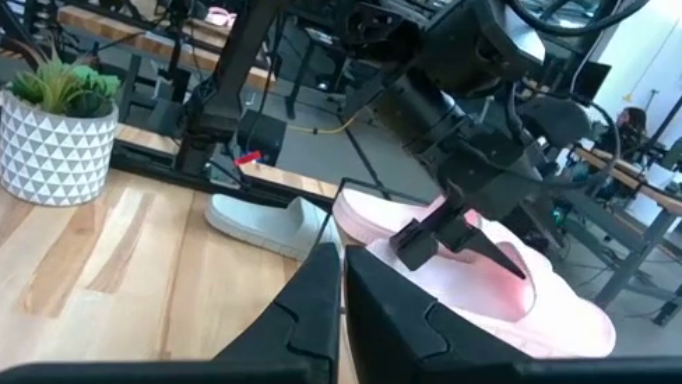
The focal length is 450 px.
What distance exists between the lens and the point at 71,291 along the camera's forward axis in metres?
0.454

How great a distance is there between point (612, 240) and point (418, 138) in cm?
363.9

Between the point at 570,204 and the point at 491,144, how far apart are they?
137.54 inches

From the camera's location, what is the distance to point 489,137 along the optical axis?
0.351 metres

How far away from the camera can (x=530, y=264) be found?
0.412 meters

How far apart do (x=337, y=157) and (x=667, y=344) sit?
2500mm

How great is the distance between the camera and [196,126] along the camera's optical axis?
0.686m

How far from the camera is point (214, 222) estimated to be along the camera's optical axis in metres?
0.654

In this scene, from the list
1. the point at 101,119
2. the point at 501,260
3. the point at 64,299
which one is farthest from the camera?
the point at 101,119

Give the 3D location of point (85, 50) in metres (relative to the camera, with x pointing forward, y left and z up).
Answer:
(1.546, 0.907, 0.502)

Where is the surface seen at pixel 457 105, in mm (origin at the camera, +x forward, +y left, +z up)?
(364, -91, 68)

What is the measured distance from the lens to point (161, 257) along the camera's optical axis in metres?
0.559

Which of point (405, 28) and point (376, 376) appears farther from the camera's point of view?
point (405, 28)

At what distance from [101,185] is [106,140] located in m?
0.077

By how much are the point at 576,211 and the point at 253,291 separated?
3484mm

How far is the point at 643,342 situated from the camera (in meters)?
2.824

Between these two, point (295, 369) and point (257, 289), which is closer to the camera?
point (295, 369)

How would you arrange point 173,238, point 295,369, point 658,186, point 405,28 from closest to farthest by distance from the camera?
point 295,369
point 405,28
point 173,238
point 658,186

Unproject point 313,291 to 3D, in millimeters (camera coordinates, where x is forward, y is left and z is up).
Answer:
(79, 5, -17)

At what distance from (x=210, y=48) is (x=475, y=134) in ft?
5.085

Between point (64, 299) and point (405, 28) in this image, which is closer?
point (405, 28)

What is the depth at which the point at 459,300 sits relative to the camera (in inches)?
15.14

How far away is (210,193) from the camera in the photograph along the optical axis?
0.749m
